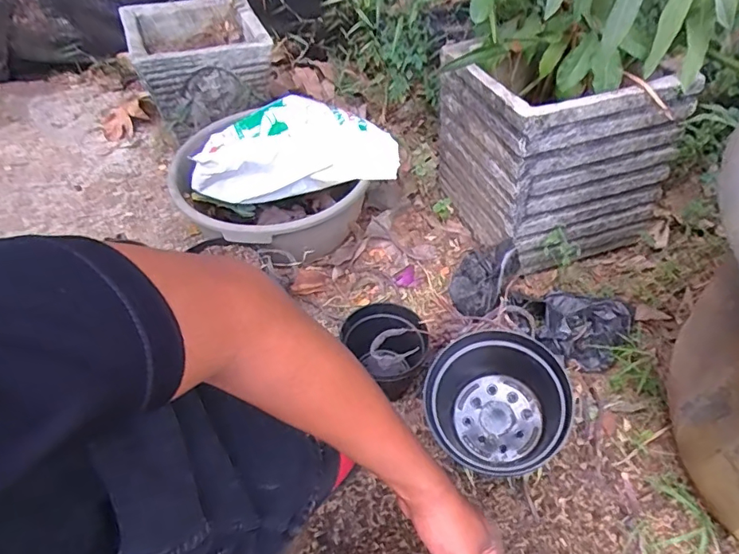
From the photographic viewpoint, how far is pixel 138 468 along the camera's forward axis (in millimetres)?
306

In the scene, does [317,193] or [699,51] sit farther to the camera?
[317,193]

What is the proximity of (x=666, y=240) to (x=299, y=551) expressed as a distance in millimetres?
883

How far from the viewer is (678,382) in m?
0.660

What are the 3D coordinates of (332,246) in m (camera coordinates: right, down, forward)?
(-0.073, -0.061, 1.021)

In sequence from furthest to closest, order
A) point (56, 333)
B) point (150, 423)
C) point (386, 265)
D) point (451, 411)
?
point (386, 265), point (451, 411), point (150, 423), point (56, 333)

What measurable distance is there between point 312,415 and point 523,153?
0.571 metres

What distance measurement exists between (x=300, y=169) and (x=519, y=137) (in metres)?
0.418

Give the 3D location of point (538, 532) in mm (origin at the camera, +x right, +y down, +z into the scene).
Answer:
(213, 321, 647)

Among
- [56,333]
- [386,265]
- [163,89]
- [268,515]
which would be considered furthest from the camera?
[163,89]

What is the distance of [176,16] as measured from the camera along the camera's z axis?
132.3 centimetres

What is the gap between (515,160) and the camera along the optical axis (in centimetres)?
80.2

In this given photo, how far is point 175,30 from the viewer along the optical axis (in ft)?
4.446

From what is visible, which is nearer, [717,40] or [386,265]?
[717,40]

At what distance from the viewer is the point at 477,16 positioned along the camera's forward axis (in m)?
0.822

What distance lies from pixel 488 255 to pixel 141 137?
3.428 feet

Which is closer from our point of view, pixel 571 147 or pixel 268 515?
pixel 268 515

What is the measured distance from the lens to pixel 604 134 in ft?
2.632

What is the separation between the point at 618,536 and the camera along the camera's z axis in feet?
2.208

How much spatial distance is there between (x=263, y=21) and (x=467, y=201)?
1.102 metres

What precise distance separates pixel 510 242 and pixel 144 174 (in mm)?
963

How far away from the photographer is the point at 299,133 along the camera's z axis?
0.998 metres

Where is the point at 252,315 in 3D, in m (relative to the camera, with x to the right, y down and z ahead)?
(-0.074, 0.024, 0.323)
